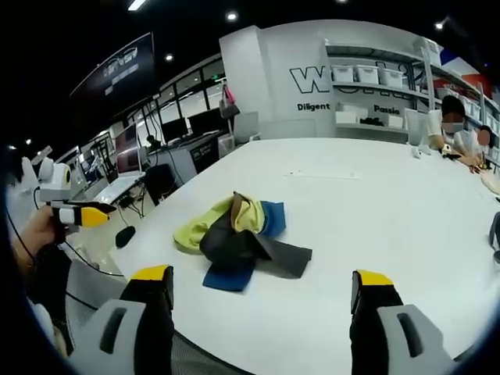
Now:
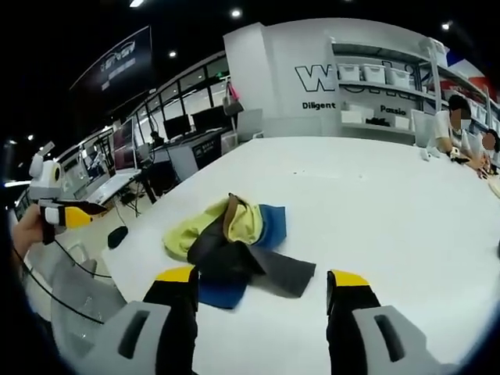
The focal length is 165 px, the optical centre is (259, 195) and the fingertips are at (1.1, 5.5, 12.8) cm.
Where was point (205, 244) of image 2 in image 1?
[215, 236]
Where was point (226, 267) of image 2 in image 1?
[234, 255]
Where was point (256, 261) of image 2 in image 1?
[263, 247]
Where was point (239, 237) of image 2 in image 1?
[245, 228]
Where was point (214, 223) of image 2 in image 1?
[221, 218]
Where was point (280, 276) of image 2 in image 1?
[283, 261]
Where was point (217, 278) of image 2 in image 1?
[226, 265]
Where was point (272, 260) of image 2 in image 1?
[275, 246]
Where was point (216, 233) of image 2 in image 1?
[223, 227]
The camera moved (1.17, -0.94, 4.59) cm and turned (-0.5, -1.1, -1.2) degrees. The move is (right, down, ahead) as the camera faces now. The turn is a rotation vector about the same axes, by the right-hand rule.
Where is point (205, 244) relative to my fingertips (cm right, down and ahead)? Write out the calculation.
Match in image 1: (215, 236)
Lens distortion: too large to triangulate
Depth by eye: about 29.3 cm
Right of the camera: about -10.2 cm
Down from the camera: about 9.5 cm
Offset = (right, down, depth) - fingertips = (-10.2, 9.5, 29.3) - (1.1, 5.5, 12.8) = (-11.3, 4.0, 16.5) cm
Between the fingers? no
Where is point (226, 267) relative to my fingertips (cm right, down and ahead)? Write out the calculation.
Match in image 1: (234, 255)
Lens distortion: too large to triangulate
Depth by eye: about 23.4 cm
Right of the camera: about -5.0 cm
Down from the camera: about 11.2 cm
Offset = (right, down, depth) - fingertips = (-5.0, 11.2, 23.4) - (1.1, 5.5, 12.8) = (-6.1, 5.7, 10.6) cm
Between the fingers? no
